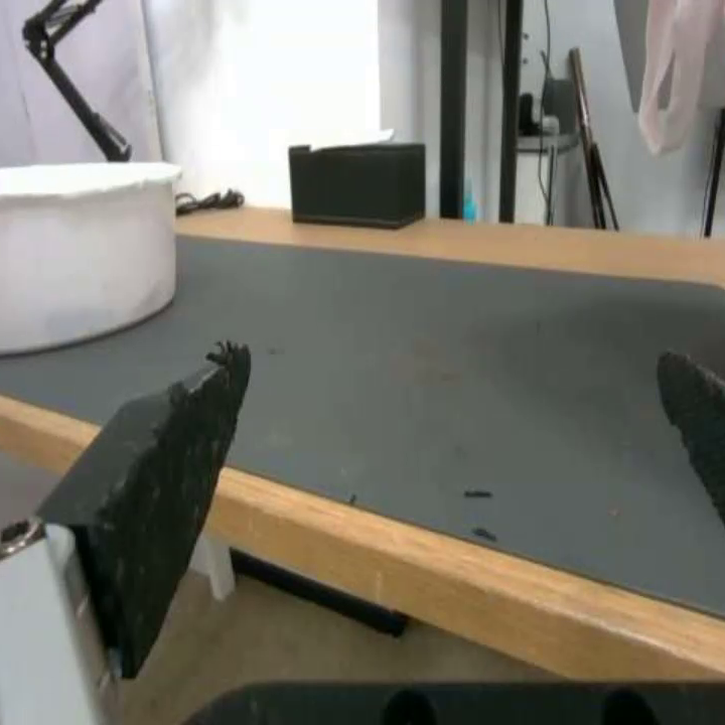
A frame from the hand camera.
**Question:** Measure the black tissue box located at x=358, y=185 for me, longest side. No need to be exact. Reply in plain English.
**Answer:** I'd guess 23 cm.

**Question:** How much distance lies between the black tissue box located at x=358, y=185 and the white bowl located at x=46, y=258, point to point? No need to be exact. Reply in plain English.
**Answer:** Somewhere around 49 cm.

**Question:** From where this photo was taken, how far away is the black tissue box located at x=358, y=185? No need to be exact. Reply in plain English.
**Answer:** It's about 78 cm away.

